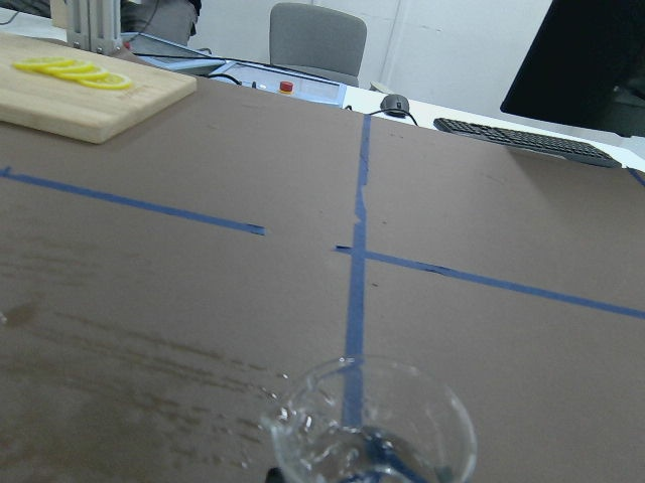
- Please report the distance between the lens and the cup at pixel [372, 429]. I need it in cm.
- approx. 20.9 cm
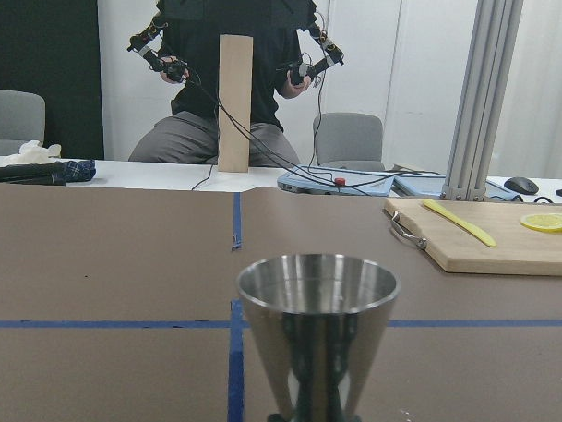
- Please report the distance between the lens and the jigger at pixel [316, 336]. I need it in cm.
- approx. 16.0 cm
